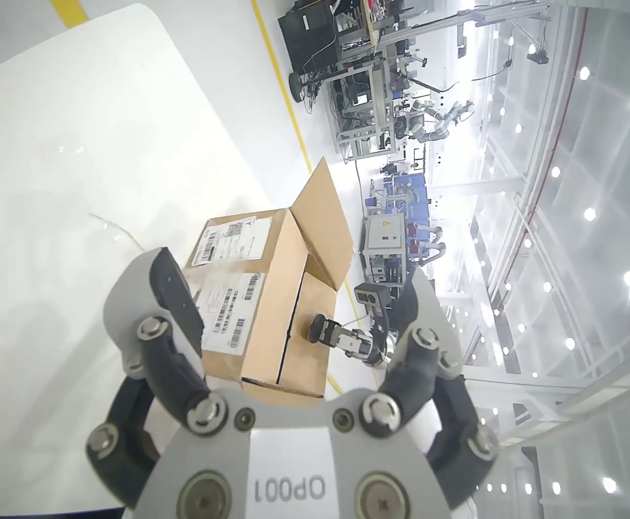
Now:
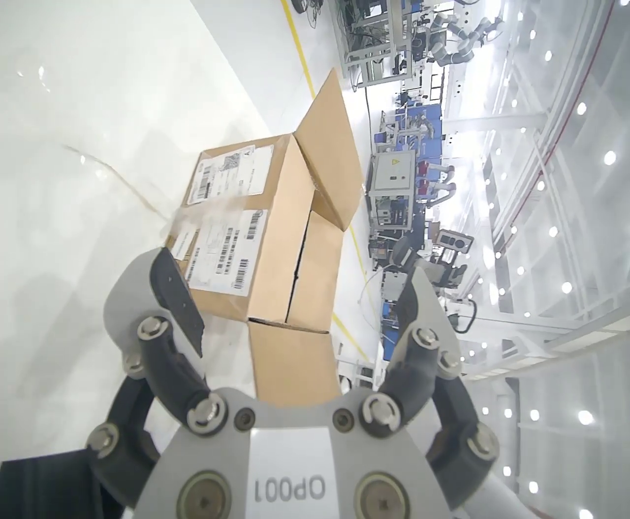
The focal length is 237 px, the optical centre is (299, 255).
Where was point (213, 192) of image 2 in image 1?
[216, 256]
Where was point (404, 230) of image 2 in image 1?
[400, 287]
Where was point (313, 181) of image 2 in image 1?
[307, 246]
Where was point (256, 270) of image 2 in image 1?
[252, 330]
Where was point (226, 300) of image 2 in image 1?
[221, 359]
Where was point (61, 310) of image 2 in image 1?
[61, 364]
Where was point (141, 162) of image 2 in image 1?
[154, 229]
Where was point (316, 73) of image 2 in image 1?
[312, 149]
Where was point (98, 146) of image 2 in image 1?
[119, 215]
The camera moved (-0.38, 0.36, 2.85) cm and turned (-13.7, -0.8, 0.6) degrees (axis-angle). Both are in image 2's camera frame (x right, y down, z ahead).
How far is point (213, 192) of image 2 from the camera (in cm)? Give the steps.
Match in image 1: (216, 256)
Lens distortion: small
Without the rotation = (216, 256) rotated by (13.7, 0.8, -0.6) degrees = (217, 199)
Shift in y = 199 − 192 = 7 px, too small to triangulate
Depth ≈ 31.4 cm
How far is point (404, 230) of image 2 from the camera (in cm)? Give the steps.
Match in image 1: (400, 287)
Lens distortion: small
Without the rotation = (400, 287) rotated by (13.7, 0.8, -0.6) degrees = (404, 229)
Shift in y = 229 − 230 = -1 px, too small to triangulate
Depth ≈ 508.9 cm
